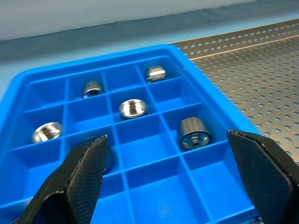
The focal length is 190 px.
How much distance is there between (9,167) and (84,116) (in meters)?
0.09

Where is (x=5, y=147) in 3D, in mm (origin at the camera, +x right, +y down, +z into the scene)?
(-133, 30, 166)

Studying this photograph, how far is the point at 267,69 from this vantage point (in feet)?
1.11

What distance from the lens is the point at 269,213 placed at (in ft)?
0.23

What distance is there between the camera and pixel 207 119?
20.4 cm

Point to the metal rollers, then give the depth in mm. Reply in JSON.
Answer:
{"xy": [132, 108], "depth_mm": 224}

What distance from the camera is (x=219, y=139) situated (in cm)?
18.8

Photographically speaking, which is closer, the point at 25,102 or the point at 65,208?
the point at 65,208

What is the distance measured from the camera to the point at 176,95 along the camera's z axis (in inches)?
10.28

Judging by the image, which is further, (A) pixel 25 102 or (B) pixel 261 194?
(A) pixel 25 102

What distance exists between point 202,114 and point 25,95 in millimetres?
215

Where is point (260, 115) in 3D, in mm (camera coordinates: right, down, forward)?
(151, 1, 253)

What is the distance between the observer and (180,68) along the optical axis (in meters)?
0.25

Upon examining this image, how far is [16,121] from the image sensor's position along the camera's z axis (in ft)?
0.63

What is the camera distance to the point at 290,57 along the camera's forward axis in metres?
0.37

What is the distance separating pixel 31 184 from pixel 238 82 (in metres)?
0.32

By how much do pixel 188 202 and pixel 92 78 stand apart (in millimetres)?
197

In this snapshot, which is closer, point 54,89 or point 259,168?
point 259,168
